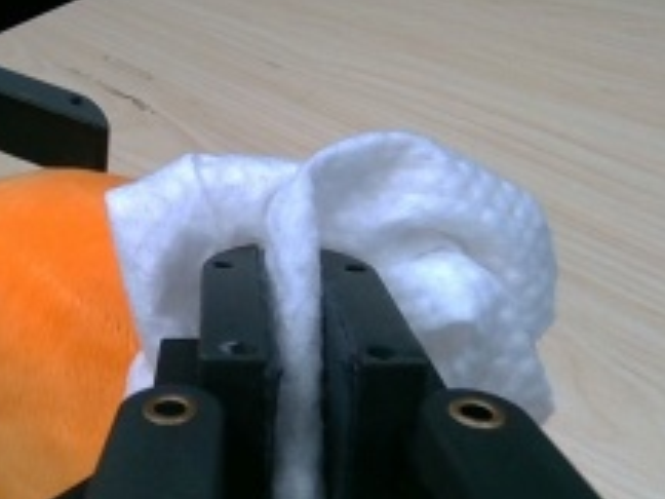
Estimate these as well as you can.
State how much farther from the camera point (601, 365) is than point (284, 337).
15.1 centimetres

Estimate the camera's range to point (337, 217).
11.2 centimetres

the camera and point (130, 47) less than 76 centimetres apart? Write 1 for yes and 0 for no.
1

Work out how far point (23, 386) is from the camera's viewpoint.
10.8 centimetres

Depth to point (432, 195), please.
11.5 centimetres

From where this photo was taken, how far away is point (29, 478)?
10.6 centimetres

Estimate the true distance between point (284, 337) and point (130, 47).
41.5 centimetres

